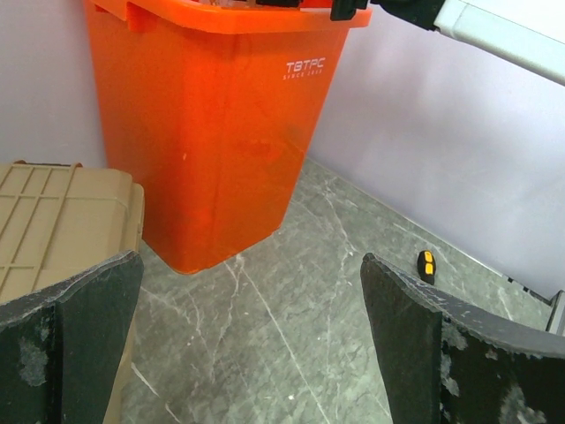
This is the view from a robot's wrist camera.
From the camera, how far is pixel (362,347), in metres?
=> 0.542 metres
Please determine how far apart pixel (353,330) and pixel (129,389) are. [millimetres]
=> 312 millimetres
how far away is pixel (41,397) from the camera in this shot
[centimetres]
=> 8.1 centimetres
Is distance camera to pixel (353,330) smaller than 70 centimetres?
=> yes
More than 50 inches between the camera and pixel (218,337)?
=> no
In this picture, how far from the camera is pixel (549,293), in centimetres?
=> 74.9 centimetres
